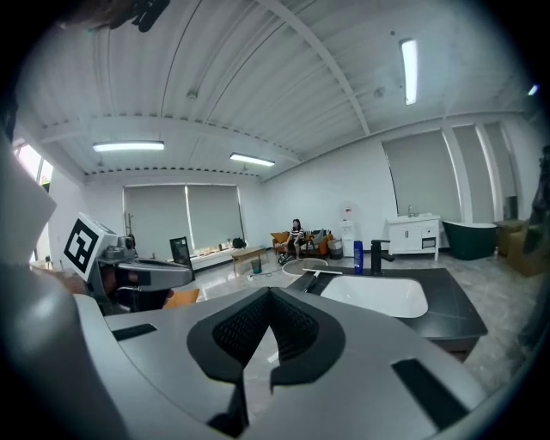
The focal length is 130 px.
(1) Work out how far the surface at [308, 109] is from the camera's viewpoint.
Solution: Somewhere near 1700 mm.
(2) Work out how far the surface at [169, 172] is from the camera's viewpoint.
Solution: Somewhere near 2743 mm.
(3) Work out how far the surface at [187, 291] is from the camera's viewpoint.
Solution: Somewhere near 1254 mm.
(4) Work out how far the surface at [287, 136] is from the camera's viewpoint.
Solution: Somewhere near 2453 mm.
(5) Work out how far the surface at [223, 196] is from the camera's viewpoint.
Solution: Somewhere near 3952 mm.
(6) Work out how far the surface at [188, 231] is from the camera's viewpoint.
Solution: Somewhere near 3232 mm.
